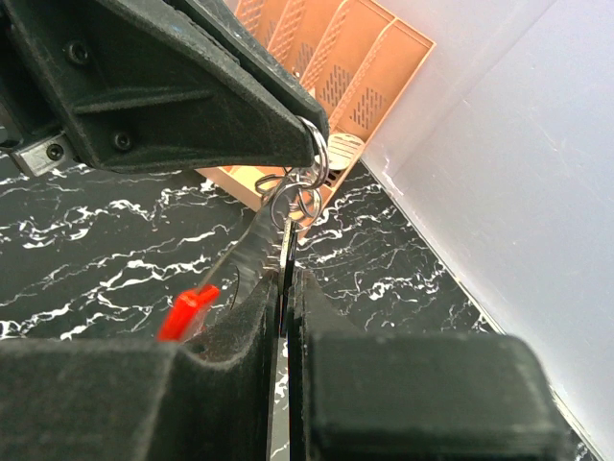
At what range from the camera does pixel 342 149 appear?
0.779 meters

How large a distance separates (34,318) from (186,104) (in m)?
0.472

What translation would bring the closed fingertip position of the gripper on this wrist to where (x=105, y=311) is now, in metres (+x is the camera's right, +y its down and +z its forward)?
(-0.257, 0.084, 0.340)

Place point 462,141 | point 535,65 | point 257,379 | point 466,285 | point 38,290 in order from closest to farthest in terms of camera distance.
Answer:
point 257,379, point 38,290, point 535,65, point 462,141, point 466,285

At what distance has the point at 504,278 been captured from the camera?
2.316ft

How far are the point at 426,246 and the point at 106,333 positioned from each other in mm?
588

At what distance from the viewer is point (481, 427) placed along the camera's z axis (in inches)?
1.16

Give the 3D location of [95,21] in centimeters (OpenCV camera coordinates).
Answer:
(-6.3, -6.3, 11.1)

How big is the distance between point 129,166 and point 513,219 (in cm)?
67.8

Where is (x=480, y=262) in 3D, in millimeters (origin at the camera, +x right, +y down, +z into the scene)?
(337, 56, 734)

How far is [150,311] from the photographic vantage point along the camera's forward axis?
509 millimetres

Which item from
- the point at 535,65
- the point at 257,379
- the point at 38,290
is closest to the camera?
the point at 257,379

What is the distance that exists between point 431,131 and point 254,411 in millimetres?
743

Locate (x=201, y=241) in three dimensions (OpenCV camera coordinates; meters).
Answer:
(-0.166, 0.012, 0.594)

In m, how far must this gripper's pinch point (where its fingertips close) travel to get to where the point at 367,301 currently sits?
0.518

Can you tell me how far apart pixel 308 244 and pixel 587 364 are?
1.711 ft

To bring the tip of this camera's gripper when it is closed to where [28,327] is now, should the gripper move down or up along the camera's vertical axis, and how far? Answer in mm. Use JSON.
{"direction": "down", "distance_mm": 95}

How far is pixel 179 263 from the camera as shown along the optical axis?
561mm

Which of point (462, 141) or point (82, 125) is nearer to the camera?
point (82, 125)

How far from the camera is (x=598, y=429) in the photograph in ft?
2.167

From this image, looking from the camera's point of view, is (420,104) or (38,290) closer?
(38,290)

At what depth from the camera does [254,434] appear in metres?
0.070

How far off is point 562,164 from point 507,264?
20.1cm

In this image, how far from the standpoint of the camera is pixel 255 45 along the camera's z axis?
0.375 feet

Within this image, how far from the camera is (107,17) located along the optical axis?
4.29 inches

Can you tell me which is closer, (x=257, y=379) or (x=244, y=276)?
(x=257, y=379)

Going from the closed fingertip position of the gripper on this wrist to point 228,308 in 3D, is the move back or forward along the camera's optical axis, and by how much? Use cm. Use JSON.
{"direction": "forward", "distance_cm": 39.7}
